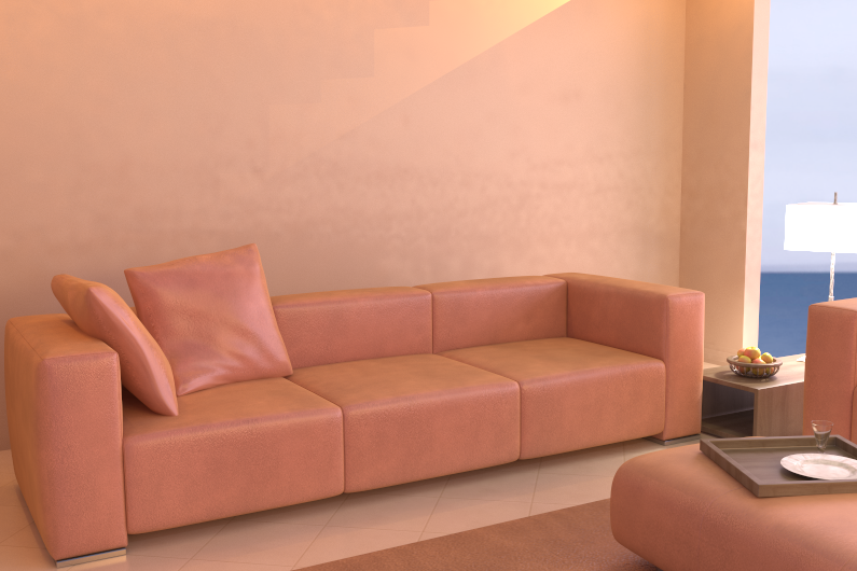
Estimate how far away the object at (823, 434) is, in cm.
284.2
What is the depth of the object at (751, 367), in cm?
427.0
